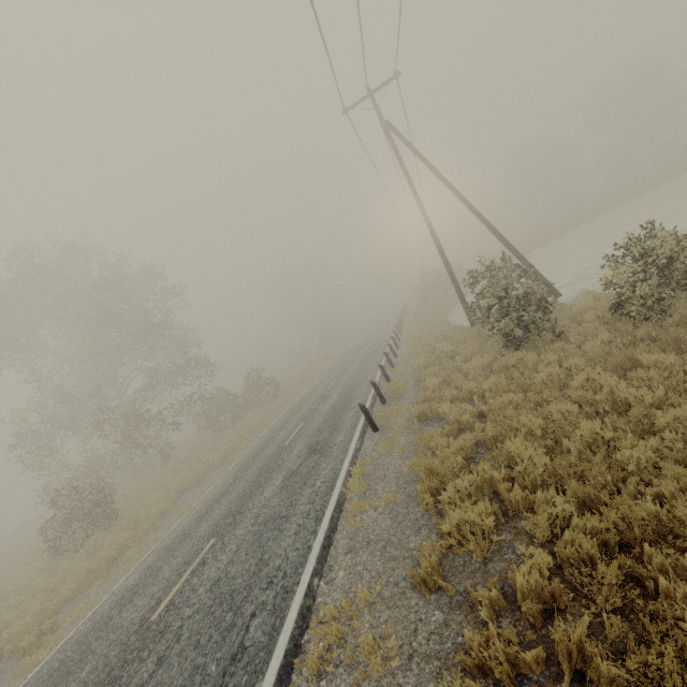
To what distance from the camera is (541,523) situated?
4.30 metres

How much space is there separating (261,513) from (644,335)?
32.7 ft

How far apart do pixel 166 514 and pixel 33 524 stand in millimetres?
34748

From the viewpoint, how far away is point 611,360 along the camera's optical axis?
6.79m

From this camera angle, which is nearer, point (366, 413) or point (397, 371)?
point (366, 413)

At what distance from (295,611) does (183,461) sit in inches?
841

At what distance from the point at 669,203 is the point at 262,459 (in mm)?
31608

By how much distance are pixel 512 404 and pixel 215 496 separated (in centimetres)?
1066

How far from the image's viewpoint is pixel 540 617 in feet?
11.4

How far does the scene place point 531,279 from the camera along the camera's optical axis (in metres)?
13.3

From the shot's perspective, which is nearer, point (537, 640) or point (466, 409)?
point (537, 640)

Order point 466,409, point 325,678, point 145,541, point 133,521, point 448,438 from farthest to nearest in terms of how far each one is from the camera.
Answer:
1. point 133,521
2. point 145,541
3. point 466,409
4. point 448,438
5. point 325,678

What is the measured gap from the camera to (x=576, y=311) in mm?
10906

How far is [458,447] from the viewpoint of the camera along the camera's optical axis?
6.88 metres

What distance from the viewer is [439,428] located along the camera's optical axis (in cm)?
880

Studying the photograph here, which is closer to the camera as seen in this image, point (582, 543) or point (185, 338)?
point (582, 543)

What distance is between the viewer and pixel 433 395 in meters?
10.9

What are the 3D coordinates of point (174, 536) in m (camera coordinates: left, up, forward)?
(5.37, -6.12, 10.91)

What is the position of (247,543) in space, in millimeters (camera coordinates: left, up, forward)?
(2174, -4530, 7773)

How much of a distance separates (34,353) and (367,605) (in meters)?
28.3

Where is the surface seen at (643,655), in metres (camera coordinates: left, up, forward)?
(-2.36, -2.46, 2.71)

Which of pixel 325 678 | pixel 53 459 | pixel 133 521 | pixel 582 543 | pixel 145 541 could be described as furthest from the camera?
pixel 53 459
